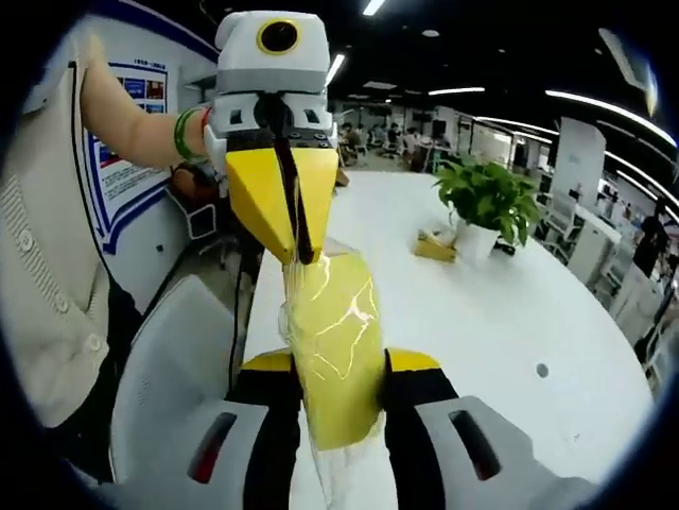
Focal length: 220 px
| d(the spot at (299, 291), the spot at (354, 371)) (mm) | 36 |
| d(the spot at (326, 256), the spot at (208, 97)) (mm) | 3064 |
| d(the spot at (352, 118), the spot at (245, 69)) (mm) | 6092 |
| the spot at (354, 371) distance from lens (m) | 0.072 |
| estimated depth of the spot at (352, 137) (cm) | 508.8 |
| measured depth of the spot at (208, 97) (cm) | 188.2 |
